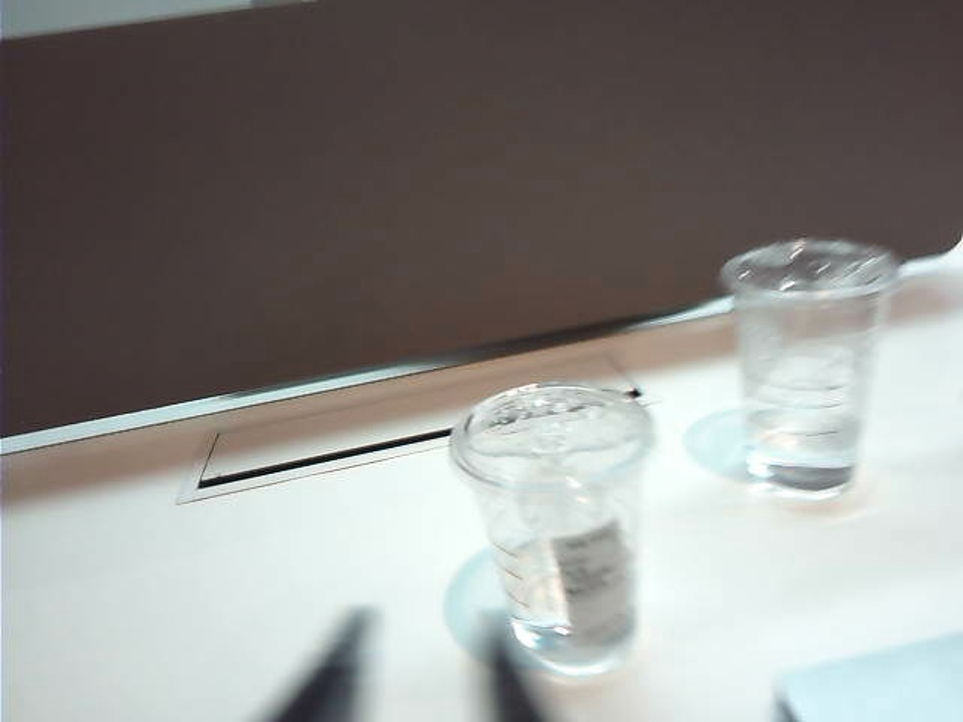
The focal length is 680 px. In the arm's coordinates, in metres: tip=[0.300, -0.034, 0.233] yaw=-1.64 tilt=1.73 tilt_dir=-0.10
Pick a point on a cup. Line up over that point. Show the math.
Cup: pixel (810, 297)
Spot straight below the gripper: below the picture
Offset right in the picture ~ 0.174 m
Offset up in the picture ~ 0.292 m
Picture right, in the arm's axes = (cos(yaw), sin(yaw)) = (cos(-1.64), sin(-1.64)) = (-0.069, -0.998)
Picture up, in the arm's axes = (-sin(yaw), cos(yaw)) = (0.998, -0.069)
Move = offset right * picture right + offset up * picture up = 0.174 * (-0.069, -0.998) + 0.292 * (0.998, -0.069) = (0.279, -0.194) m
Goal = tip + move = (0.300, -0.034) + (0.279, -0.194) = (0.579, -0.228) m
Length of the move = sqrt(0.279**2 + (-0.194)**2) = 0.340 m
Already lined up (within 0.02 m)? 0.340 >= 0.02, so no
